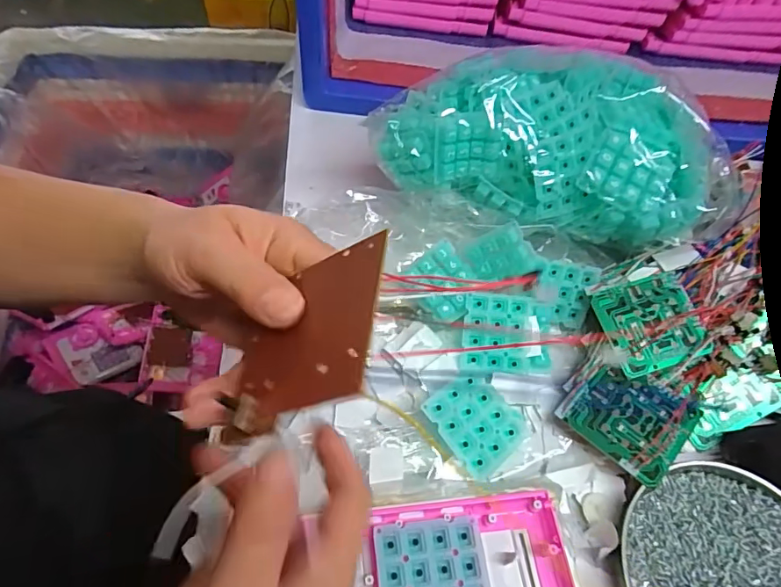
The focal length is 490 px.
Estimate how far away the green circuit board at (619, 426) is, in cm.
33.8
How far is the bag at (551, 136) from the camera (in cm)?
39.4
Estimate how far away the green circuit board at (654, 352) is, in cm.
36.7
